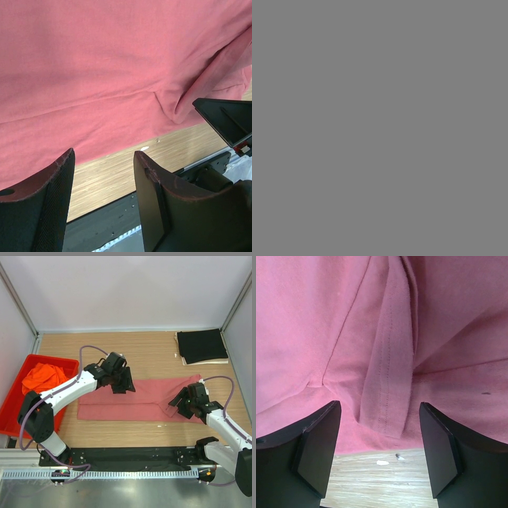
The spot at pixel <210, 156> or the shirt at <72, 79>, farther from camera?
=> the spot at pixel <210, 156>
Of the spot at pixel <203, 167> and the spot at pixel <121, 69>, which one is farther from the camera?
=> the spot at pixel <203, 167>
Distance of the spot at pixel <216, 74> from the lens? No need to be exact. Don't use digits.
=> thirty-three centimetres
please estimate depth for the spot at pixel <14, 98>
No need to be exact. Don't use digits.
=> twenty-one centimetres
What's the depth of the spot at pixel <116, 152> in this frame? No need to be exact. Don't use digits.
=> thirty-three centimetres
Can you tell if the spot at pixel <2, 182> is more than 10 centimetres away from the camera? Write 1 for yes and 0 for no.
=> 1
